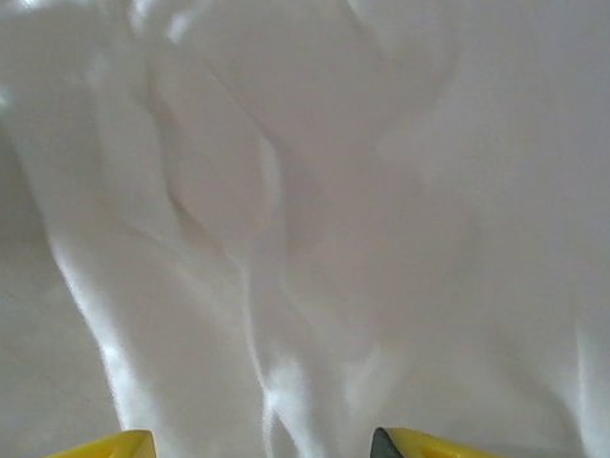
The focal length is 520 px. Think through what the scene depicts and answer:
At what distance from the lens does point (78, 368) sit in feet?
0.58

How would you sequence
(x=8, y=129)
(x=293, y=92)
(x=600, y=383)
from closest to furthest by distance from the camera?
1. (x=600, y=383)
2. (x=293, y=92)
3. (x=8, y=129)

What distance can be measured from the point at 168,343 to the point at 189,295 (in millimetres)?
18

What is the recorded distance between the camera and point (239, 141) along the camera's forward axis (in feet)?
0.64

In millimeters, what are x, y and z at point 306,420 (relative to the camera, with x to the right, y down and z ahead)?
(0, 60, 157)

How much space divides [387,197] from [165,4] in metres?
0.13

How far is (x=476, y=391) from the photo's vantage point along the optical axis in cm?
15.3

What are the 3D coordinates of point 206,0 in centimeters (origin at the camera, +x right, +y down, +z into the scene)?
(-4.2, -9.7, 22.2)

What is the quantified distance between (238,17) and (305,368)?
14.4cm

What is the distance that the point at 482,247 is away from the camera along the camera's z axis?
0.548ft

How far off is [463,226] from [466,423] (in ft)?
0.20

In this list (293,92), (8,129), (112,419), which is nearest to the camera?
(112,419)

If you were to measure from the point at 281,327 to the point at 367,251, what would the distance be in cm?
3.8

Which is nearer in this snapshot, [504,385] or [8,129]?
[504,385]

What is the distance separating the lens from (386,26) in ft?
0.66

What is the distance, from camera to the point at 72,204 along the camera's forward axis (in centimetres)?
20.1

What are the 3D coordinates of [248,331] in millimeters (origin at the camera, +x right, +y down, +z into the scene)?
(-19, 34, 170)

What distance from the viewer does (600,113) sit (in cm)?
17.5

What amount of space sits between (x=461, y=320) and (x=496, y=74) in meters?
0.09

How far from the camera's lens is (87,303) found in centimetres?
18.5

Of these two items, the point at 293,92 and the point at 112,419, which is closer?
the point at 112,419

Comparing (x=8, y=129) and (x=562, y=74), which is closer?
(x=562, y=74)

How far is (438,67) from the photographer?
0.627 ft
